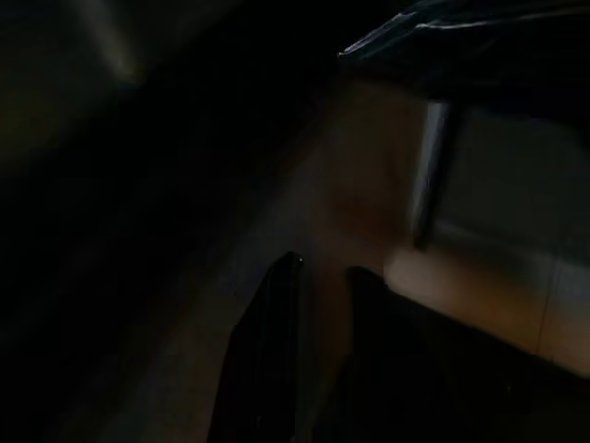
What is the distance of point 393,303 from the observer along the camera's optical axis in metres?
0.087

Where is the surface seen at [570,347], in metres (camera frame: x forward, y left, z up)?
(0.853, -0.633, -0.299)

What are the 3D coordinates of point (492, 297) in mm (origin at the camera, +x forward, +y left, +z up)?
(923, -489, -198)

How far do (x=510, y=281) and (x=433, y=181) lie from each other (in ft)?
1.175

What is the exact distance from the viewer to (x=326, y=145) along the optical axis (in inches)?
12.51

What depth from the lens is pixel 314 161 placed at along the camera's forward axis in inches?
12.01

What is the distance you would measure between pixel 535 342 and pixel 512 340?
0.053m

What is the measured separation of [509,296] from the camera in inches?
36.32

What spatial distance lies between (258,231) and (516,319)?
0.867 metres

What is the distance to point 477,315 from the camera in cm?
90.0

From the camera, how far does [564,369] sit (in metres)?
0.809

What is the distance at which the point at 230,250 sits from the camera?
0.241 meters

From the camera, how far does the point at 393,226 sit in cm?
73.4

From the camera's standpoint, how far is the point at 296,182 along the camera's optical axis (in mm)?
290

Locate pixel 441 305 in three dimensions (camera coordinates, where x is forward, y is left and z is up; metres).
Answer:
(0.923, -0.359, -0.217)
